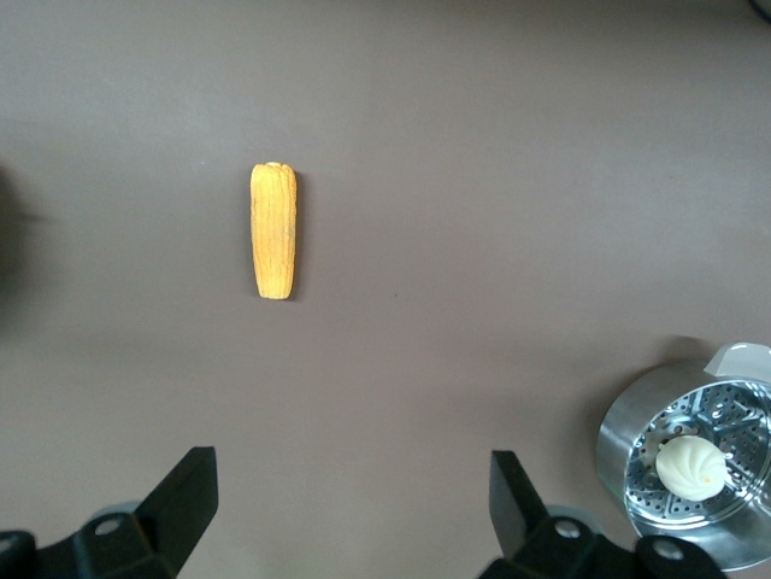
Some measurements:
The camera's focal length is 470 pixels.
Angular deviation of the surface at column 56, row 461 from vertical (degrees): 90
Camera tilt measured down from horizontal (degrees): 81
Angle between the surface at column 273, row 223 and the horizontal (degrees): 6
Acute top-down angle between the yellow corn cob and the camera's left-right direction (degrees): 88
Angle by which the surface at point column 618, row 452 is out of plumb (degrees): 3
